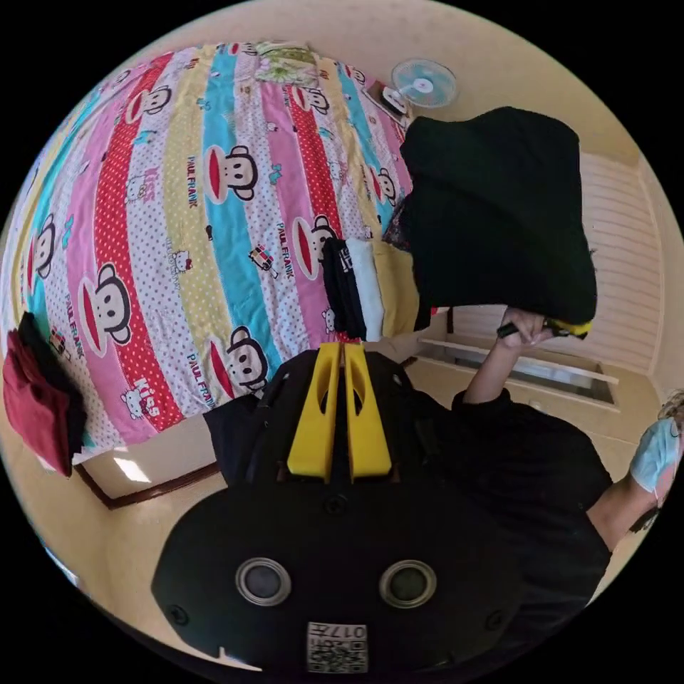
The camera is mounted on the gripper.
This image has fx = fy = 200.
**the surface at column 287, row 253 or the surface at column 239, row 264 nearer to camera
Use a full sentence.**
From the camera's viewpoint, the closer of the surface at column 287, row 253 and the surface at column 239, row 264 is the surface at column 239, row 264.

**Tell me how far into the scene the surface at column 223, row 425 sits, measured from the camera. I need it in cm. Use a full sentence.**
The depth of the surface at column 223, row 425 is 41.6 cm.

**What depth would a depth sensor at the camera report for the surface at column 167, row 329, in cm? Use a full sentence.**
From the lens, the surface at column 167, row 329 is about 32.1 cm away.

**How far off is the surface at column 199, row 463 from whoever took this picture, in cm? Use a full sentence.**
The camera sees the surface at column 199, row 463 at a depth of 82.6 cm.

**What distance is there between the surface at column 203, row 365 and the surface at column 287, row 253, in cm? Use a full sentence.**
The actual distance between the surface at column 203, row 365 and the surface at column 287, row 253 is close to 34.0 cm.

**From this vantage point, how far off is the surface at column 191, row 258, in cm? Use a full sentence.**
The surface at column 191, row 258 is at a depth of 32.6 cm.

